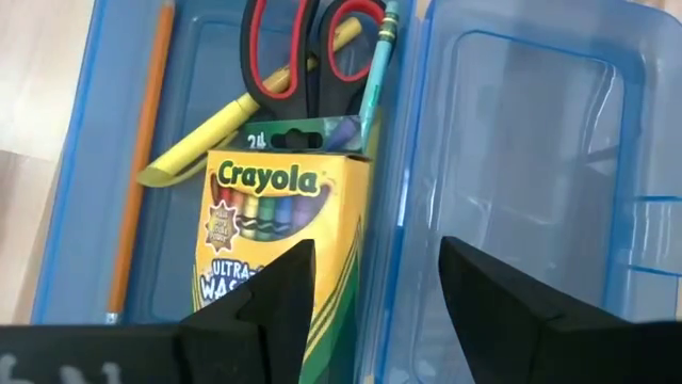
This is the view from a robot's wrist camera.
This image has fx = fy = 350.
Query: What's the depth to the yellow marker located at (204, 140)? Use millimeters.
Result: 158 mm
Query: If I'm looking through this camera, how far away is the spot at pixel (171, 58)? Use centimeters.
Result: 18.5 cm
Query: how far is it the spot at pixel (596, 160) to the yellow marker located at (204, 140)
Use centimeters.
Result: 20.5 cm
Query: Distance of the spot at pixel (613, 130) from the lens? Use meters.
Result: 0.189 m
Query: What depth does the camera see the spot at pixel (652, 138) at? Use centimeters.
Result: 18.2 cm
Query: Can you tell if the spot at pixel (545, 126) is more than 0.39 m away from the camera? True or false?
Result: false
